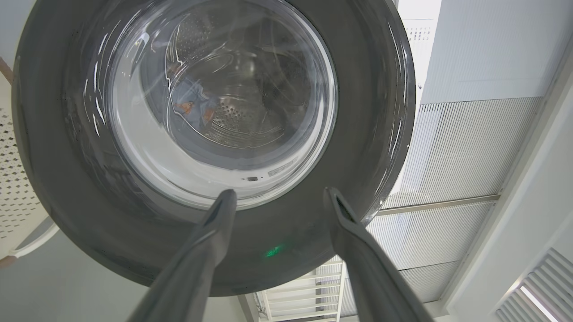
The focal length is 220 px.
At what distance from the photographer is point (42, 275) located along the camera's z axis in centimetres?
41.4
